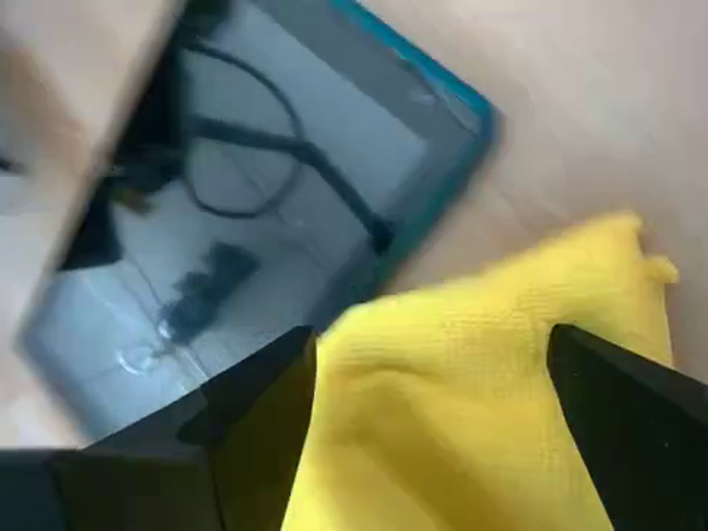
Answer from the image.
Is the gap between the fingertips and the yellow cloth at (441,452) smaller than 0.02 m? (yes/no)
no
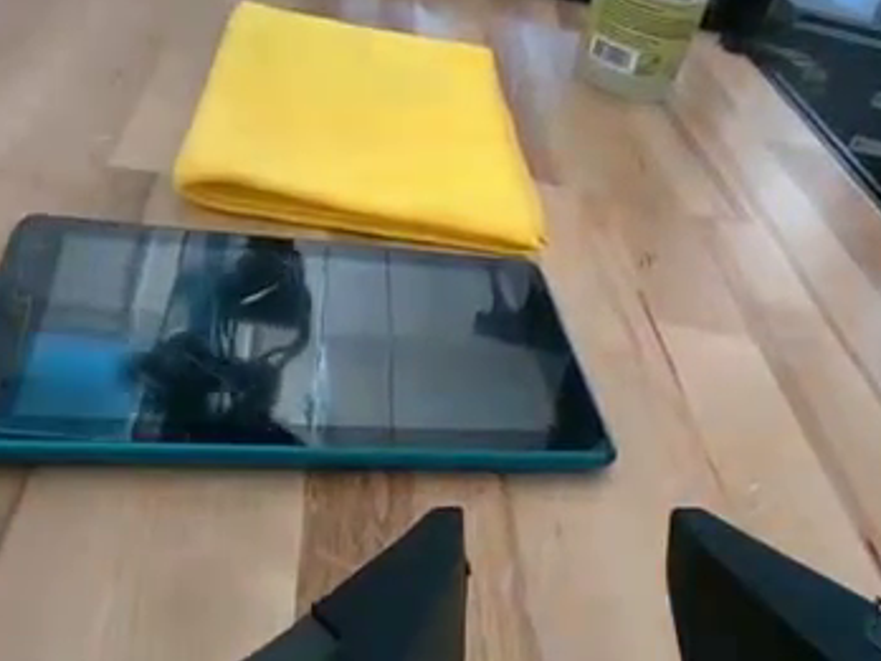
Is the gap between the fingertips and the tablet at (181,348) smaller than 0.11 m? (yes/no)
no
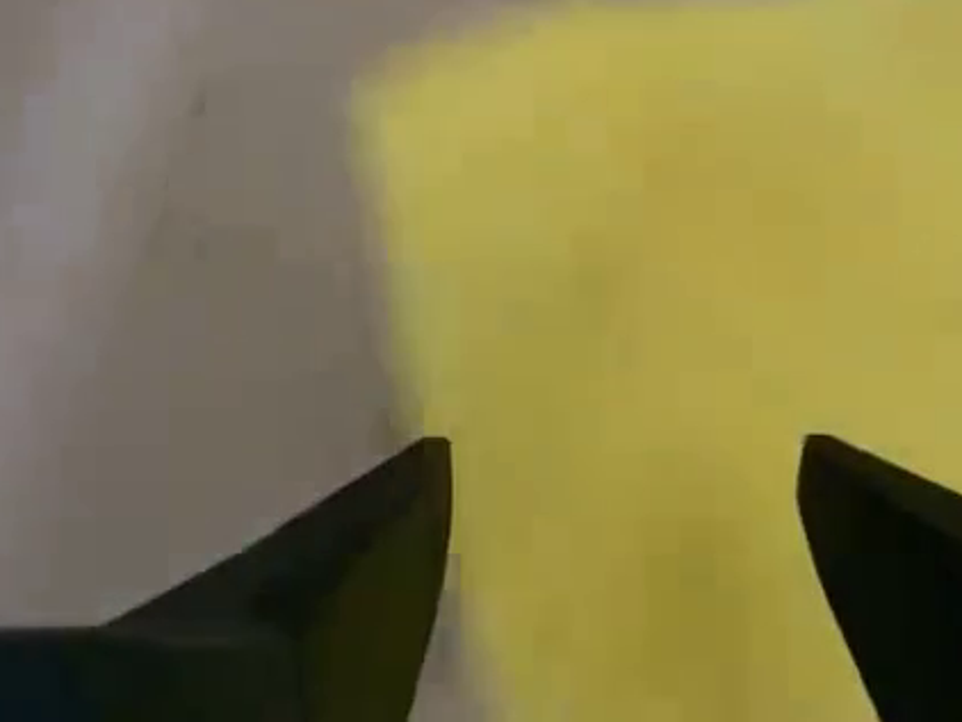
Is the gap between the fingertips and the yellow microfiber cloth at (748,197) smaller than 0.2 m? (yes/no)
yes
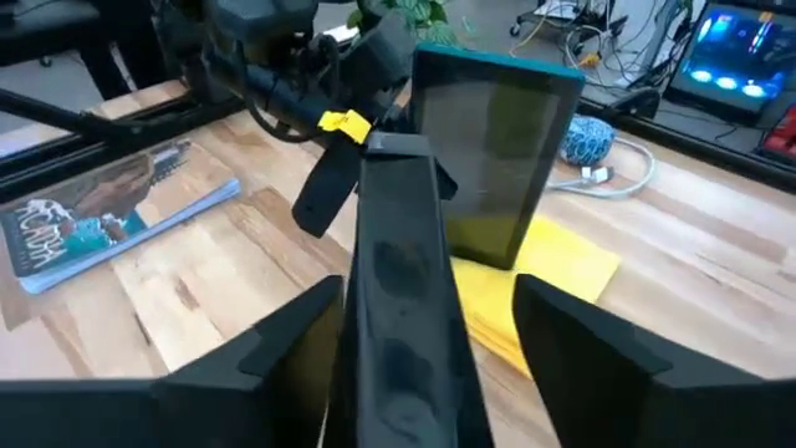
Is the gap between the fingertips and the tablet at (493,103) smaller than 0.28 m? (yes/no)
yes
